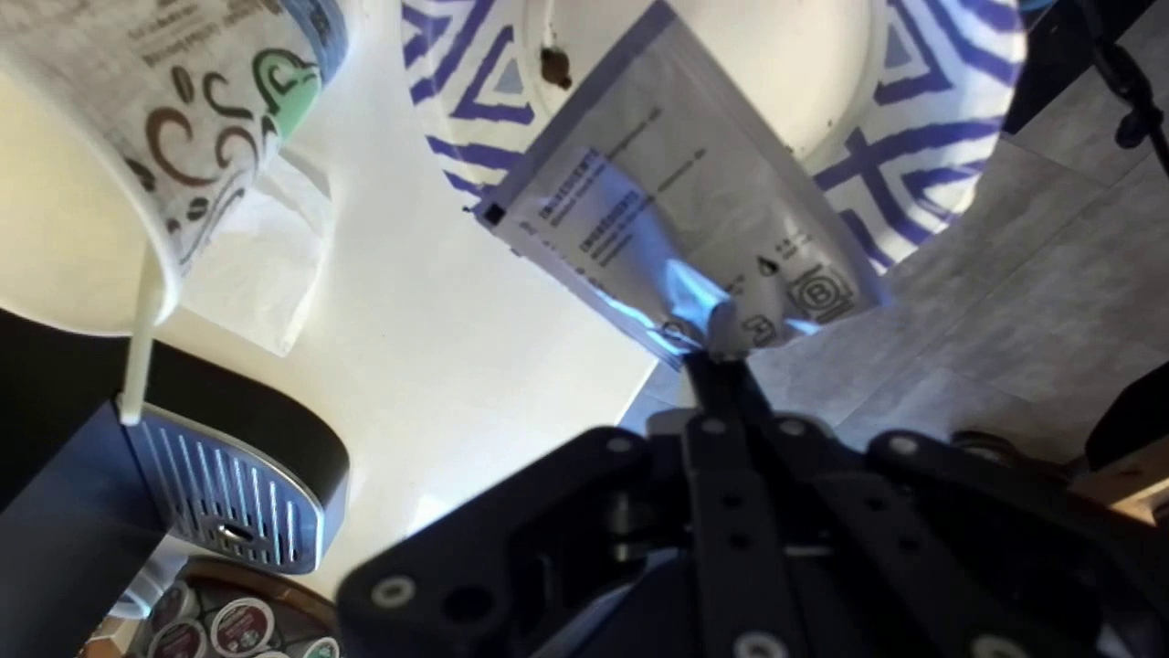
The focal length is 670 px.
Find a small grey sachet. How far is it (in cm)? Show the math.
Location: (676, 200)
Edges: (564, 106), (813, 331)
Apparent size = √((813 - 564)² + (331 - 106)²) = 336 px
Physical size ≈ 7.5 cm
Depth = focal length × physical size / apparent size = 670 × 7.5 / 336 = 15.0 cm
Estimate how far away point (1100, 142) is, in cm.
101.2
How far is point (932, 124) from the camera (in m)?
0.166
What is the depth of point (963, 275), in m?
1.225
